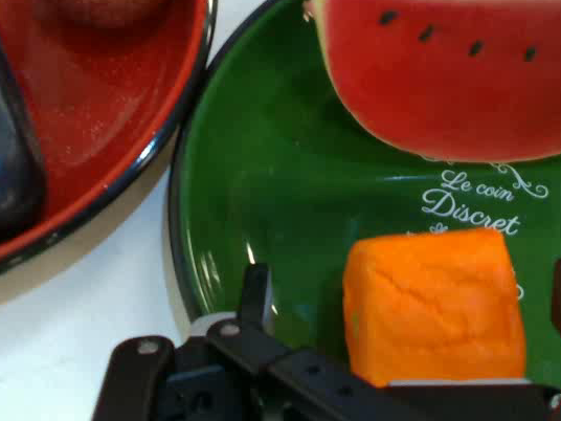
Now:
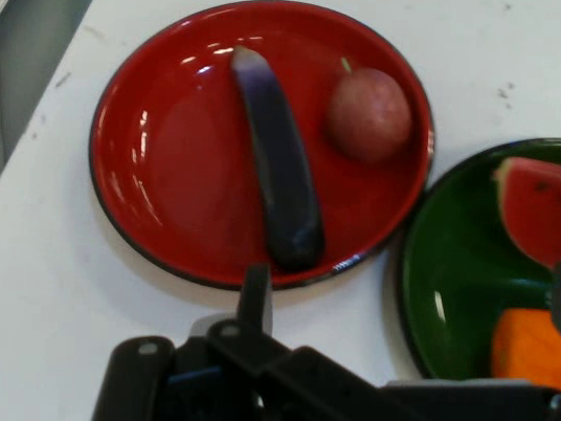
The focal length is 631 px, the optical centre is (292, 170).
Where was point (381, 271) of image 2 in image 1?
[163, 206]
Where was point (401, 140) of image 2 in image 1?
out of view
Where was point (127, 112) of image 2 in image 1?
out of view
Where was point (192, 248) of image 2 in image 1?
out of view
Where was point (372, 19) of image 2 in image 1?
out of view
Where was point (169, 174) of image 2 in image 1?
out of view
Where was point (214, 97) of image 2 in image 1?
out of view
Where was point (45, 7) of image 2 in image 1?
out of view
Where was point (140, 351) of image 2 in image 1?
on the gripper
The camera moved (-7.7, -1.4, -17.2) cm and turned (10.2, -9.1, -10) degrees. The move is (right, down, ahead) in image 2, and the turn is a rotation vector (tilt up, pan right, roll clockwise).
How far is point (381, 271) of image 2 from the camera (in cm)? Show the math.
Match in image 1: (163, 206)
Lens distortion: small
Without the rotation = (163, 206) rotated by (-10.2, 9.1, 10) degrees = (249, 304)
Disparity in x = 249 − 381 = -132 px
Pixels from centre = 249 − 292 = -43 px
Depth = (focal length × move right − pixels from centre × move ahead) ÷ disparity = (631 × (-7.7) − (-43) × (-17.2)) ÷ (-132) = (-4858.7 − 739.6) ÷ (-132) = -5598.3 ÷ (-132) = 42.4 cm
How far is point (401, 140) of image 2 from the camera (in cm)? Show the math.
Match in image 1: out of view, so can't triangulate
Estimated depth ≈ 43.7 cm
